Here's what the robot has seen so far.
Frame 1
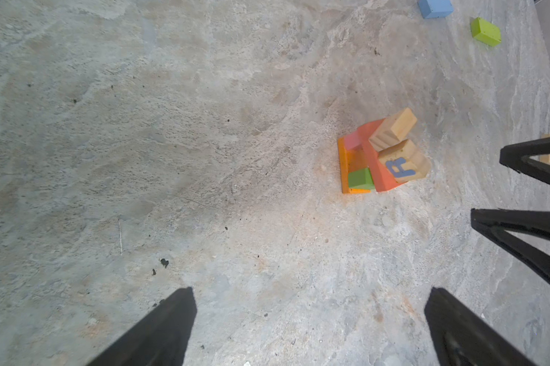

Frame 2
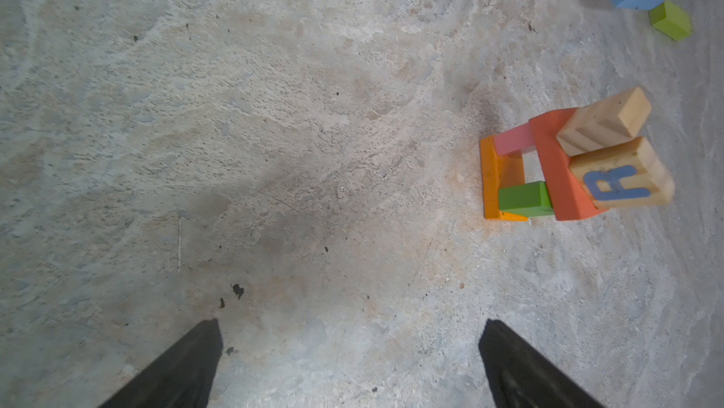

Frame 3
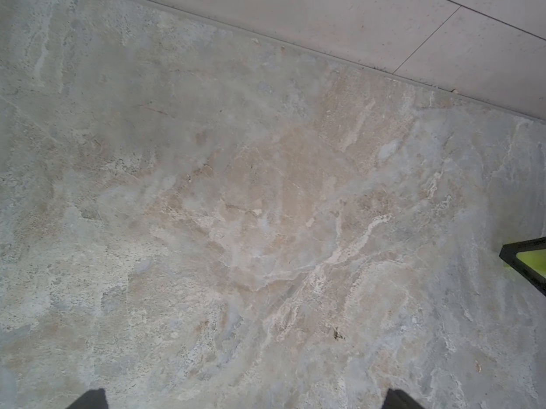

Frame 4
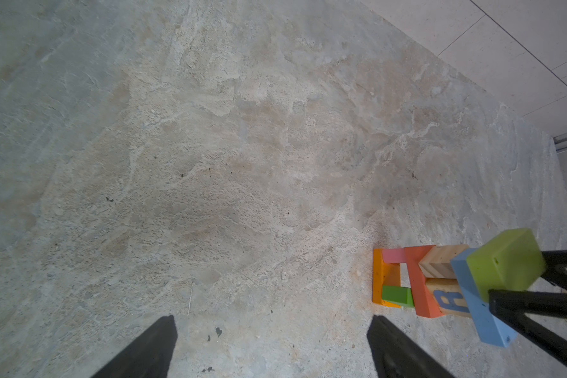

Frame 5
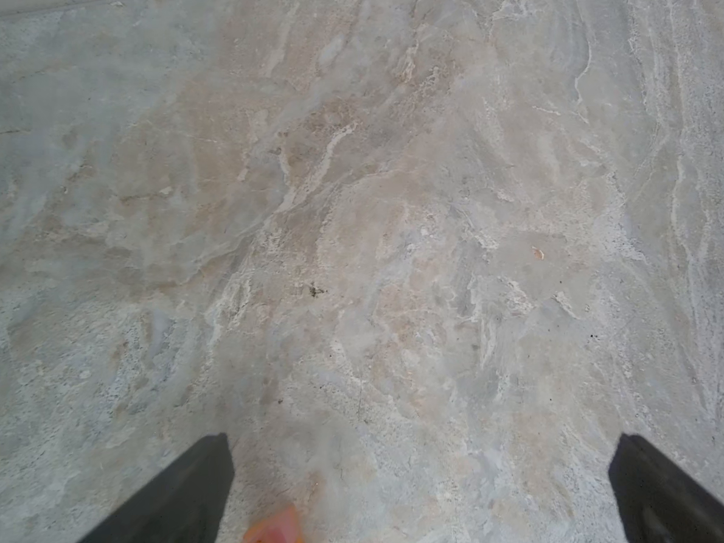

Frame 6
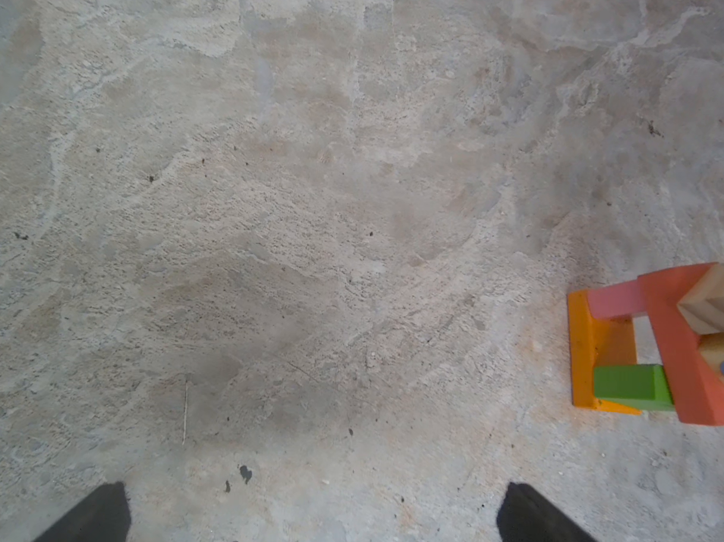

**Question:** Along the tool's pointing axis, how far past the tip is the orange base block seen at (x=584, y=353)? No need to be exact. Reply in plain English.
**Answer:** Approx. 11 centimeters.

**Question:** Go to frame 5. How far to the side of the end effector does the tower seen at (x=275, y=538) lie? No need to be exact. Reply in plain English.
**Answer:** Roughly 7 centimeters to the left.

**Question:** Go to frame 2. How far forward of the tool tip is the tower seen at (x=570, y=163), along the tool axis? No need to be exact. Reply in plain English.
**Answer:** About 8 centimeters along the axis.

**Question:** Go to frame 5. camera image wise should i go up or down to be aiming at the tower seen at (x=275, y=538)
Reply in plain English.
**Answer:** Shift down, then it points at the tower seen at (x=275, y=538).

